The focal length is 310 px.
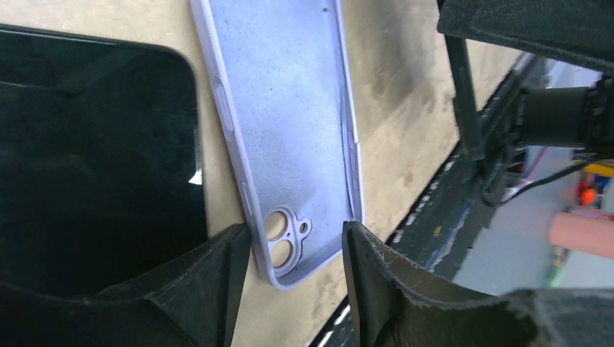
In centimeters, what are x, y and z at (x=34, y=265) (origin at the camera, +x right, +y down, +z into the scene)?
(-8.6, 2.8, 9.6)

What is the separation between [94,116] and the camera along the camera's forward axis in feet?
0.331

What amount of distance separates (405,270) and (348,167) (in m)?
0.110

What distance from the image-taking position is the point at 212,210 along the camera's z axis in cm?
14.0

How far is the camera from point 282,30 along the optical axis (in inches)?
5.73

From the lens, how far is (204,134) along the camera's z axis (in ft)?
0.436

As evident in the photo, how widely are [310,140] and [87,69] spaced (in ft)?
0.333

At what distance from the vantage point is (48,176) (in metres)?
0.095

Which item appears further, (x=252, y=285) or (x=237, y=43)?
(x=252, y=285)

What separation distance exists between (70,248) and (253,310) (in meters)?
0.092

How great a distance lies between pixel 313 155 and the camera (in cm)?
17.2

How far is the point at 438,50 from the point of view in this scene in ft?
0.804

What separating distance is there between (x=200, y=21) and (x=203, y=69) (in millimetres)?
18

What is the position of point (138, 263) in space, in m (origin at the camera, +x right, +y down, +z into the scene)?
(-0.065, 0.033, 0.116)

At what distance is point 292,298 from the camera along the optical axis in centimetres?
18.1

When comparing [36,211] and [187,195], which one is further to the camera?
[187,195]

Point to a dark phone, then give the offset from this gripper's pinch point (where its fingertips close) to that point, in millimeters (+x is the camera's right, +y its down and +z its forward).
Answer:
(94, 166), offset (-65, -28, -46)

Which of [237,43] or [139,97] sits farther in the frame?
[237,43]
